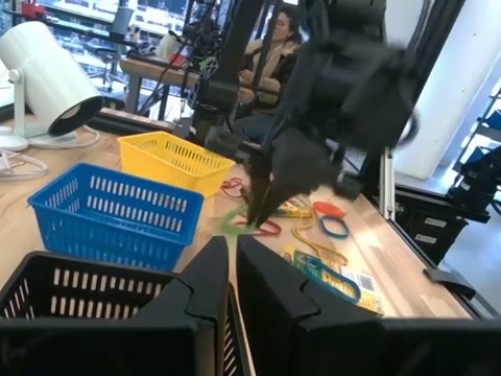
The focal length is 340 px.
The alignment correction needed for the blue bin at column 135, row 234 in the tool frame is 2.8 inches left and 3.2 inches down.
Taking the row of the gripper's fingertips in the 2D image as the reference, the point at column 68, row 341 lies below it.
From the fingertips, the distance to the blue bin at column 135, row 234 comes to 8.0 inches.
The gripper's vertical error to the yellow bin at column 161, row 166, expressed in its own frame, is 2.8 inches down.
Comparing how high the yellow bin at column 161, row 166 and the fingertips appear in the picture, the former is higher.
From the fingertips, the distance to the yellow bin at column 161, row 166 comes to 14.5 inches.
